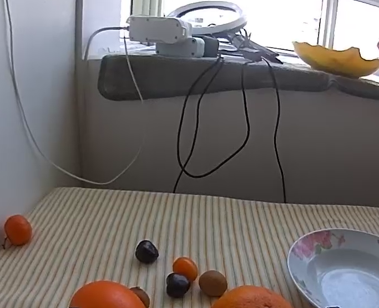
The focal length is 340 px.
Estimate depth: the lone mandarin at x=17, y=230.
about 36.8 cm

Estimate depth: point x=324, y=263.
about 34.8 cm

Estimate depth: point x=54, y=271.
about 33.4 cm

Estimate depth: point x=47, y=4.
about 46.2 cm

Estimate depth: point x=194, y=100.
about 60.8 cm

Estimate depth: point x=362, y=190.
about 65.0 cm

